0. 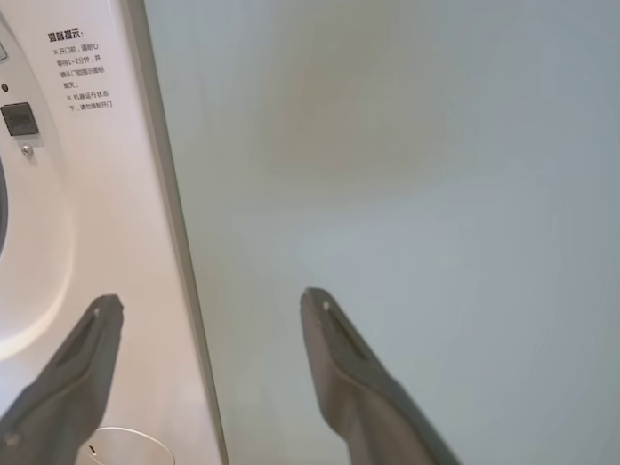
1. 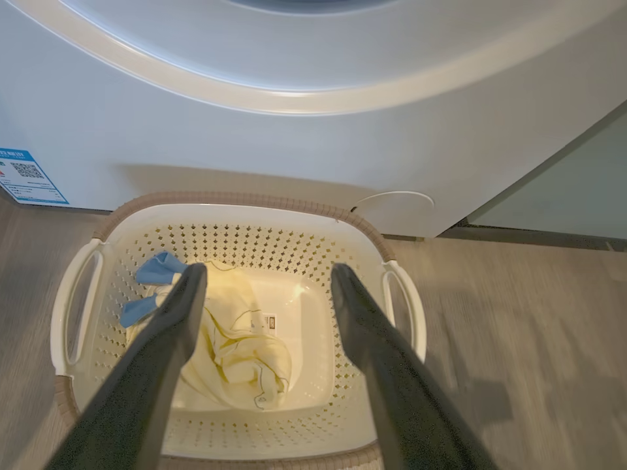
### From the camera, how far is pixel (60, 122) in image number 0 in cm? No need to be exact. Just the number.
26

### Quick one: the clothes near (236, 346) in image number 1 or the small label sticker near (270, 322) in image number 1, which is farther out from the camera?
small label sticker

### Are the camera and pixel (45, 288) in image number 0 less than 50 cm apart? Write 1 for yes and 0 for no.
1

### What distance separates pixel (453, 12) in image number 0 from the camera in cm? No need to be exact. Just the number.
24

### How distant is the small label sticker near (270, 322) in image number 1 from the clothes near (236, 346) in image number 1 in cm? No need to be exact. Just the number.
7

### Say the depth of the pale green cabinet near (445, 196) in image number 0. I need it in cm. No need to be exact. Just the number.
30

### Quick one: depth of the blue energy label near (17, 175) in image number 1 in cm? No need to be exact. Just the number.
31

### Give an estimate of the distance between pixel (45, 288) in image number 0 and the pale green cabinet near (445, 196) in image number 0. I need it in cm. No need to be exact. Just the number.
33

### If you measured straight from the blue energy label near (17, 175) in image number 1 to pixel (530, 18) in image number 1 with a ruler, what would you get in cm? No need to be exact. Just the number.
49

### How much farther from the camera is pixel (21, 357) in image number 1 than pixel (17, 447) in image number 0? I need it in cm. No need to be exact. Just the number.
27

